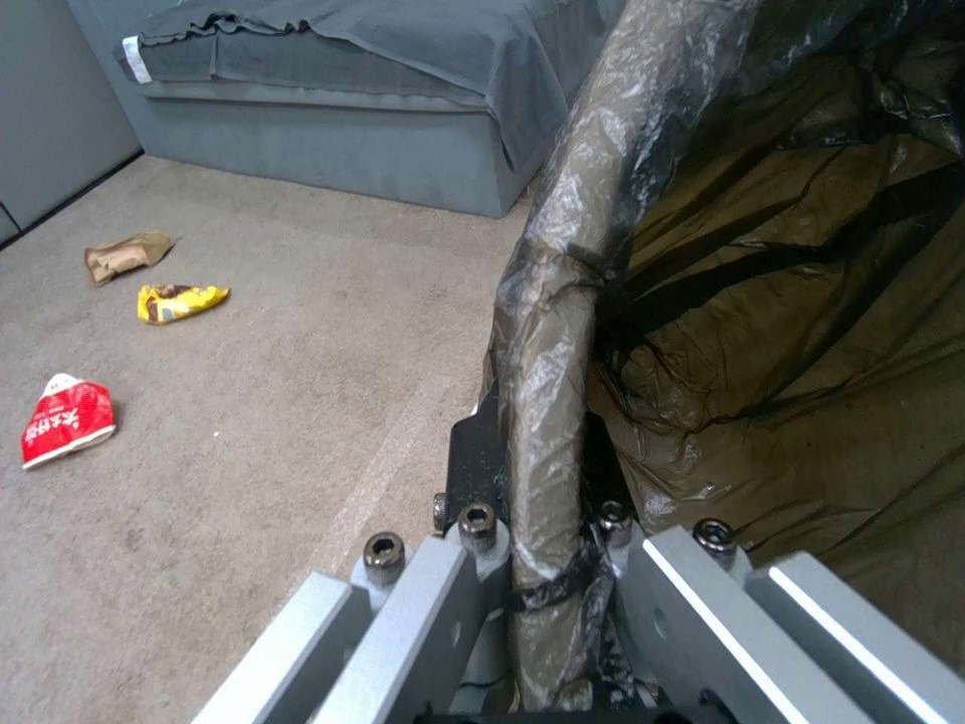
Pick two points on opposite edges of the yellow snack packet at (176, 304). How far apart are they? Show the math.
True span ≈ 16.0 cm
Edge pixels: (138, 304), (217, 304)
Span in the image = 217 - 138 = 79 px
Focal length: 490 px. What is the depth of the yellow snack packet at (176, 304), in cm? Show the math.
Depth = focal length · true span / span in the image = 490 · 16.0 / 79 = 99.2 cm
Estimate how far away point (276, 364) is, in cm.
77.9
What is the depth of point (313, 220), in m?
1.053
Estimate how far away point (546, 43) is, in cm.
82.6
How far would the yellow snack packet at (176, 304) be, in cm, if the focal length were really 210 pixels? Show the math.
Depth = focal length · true span / span in the image = 210 · 16.0 / 79 = 42.5 cm
